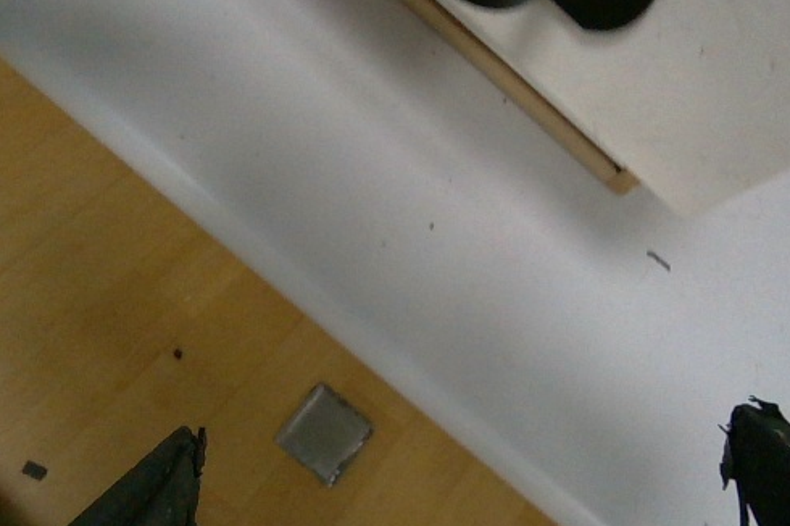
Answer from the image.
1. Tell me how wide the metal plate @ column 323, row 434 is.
roughly 12.2 centimetres
